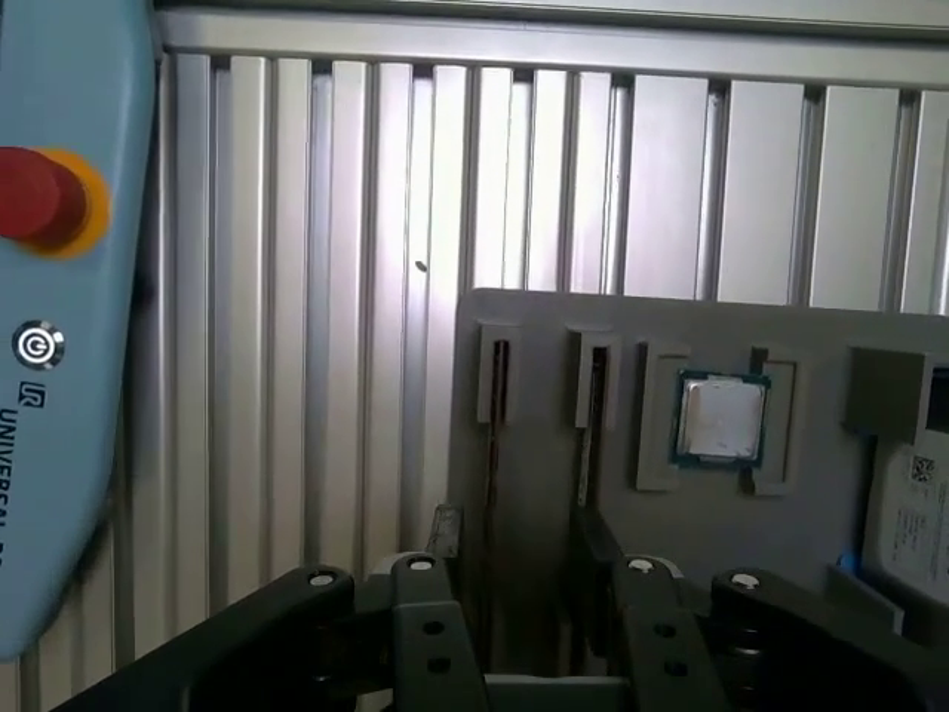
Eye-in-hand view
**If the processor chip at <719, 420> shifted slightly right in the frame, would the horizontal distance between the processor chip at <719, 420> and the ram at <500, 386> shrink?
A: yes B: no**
B

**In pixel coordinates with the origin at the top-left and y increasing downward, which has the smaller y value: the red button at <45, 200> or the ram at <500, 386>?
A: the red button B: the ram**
A

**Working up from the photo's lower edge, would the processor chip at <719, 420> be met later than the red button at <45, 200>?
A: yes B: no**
B

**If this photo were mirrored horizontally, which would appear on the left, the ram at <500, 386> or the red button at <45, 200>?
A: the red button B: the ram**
B

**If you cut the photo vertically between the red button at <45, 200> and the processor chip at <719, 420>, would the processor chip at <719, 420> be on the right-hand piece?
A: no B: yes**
B

